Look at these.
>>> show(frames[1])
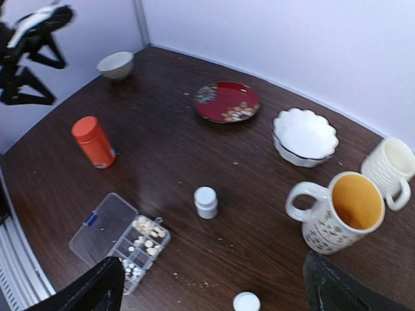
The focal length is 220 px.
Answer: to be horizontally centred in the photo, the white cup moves left.
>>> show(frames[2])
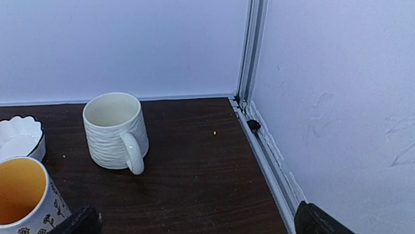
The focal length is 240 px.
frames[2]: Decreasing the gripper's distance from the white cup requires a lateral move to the left.
